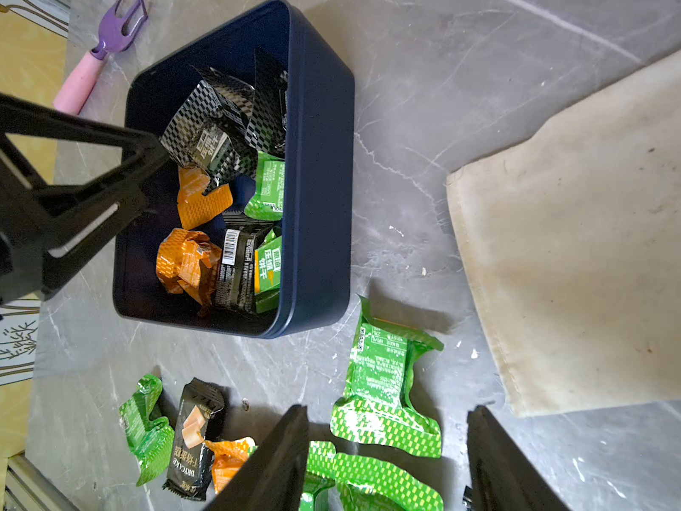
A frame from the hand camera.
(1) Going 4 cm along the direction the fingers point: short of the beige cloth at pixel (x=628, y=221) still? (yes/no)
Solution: Yes
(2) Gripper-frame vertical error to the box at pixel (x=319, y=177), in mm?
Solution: For the arm to point straight at the box at pixel (x=319, y=177), its up/down shift in the gripper's own frame is 51 mm up.
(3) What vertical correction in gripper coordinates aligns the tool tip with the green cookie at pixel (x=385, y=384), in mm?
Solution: Go 48 mm down.
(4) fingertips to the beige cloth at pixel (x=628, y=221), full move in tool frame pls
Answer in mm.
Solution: It's 111 mm to the right, 43 mm up and 62 mm forward.
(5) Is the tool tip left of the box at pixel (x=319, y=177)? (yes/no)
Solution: No
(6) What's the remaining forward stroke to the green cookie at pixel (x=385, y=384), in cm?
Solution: 5.6 cm in the pointing direction.
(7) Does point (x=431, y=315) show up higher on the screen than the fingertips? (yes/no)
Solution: Yes.
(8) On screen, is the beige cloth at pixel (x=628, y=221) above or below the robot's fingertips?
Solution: In the image, the beige cloth at pixel (x=628, y=221) is above the robot's fingertips.
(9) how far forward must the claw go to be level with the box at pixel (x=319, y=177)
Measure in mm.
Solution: The box at pixel (x=319, y=177): 113 mm.
